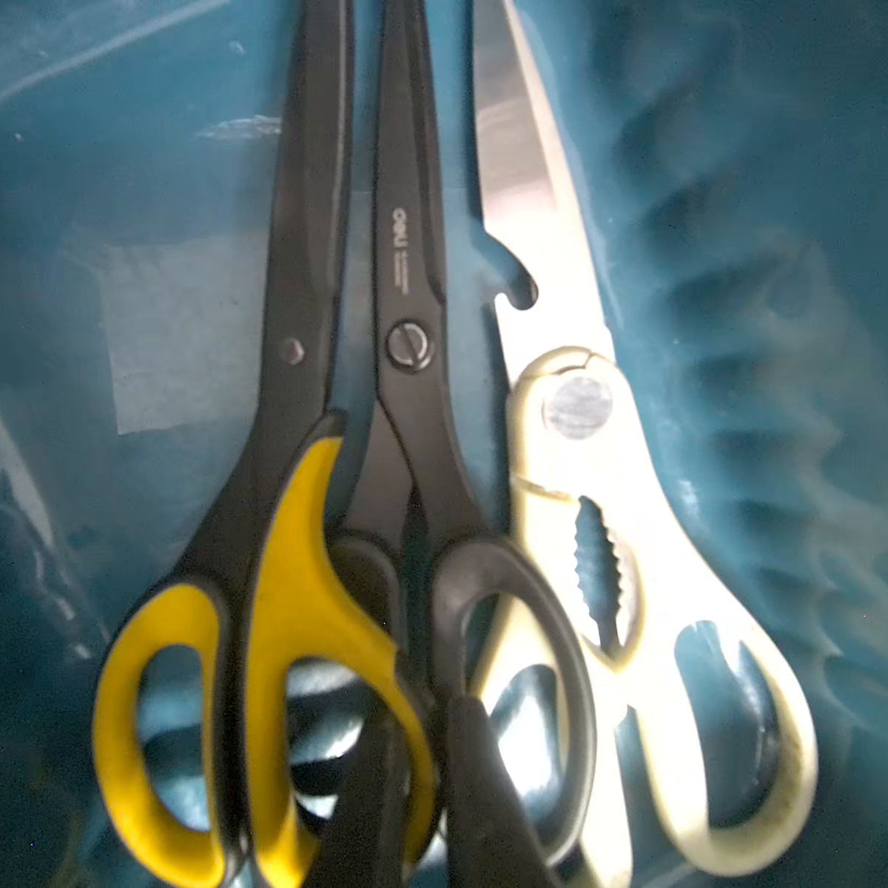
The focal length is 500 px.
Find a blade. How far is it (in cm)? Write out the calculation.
Pixel: (525, 180)
Endpoints: (482, 193), (570, 173)
Span in the image = sqrt((570 - 482)^2 + (193 - 173)^2) = 90 px
Real span: about 1.8 cm
Distance = focal length * real span / span in the image = 500 * 1.8 / 90 = 10.0 cm
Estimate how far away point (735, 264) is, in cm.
8.8
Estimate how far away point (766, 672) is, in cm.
11.3
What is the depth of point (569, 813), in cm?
10.1
